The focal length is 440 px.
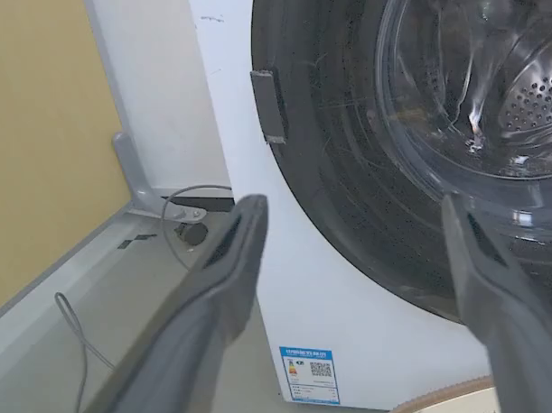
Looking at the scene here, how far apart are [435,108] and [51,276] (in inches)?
35.02

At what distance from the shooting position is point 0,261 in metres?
0.876

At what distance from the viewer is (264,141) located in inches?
16.44

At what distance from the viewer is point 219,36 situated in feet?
1.248

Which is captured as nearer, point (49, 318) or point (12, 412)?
point (12, 412)

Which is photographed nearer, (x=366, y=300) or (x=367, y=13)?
(x=367, y=13)

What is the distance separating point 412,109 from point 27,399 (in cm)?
78.1

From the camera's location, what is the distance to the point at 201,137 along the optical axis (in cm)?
108.0

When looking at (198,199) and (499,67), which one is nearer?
(499,67)

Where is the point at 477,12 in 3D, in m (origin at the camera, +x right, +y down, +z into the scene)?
(0.166, -0.163, 0.337)

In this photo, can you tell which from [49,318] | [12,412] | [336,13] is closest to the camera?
[336,13]

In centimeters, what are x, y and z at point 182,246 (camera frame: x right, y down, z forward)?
(-21.8, 9.6, 111.7)

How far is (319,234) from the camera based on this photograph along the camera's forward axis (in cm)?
46.1

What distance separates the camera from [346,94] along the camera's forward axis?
36.7cm

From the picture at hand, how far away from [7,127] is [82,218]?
258 millimetres

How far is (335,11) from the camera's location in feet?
1.080

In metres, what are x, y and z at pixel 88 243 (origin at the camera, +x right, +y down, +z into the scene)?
(-0.408, 0.082, 1.069)

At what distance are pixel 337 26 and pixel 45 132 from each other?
757 mm

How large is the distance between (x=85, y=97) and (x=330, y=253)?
75.2 cm

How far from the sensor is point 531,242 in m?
0.370

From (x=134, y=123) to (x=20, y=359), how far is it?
1.765 ft

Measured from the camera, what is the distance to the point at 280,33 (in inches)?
13.27

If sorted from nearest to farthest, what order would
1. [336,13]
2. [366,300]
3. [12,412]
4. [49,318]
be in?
[336,13], [366,300], [12,412], [49,318]
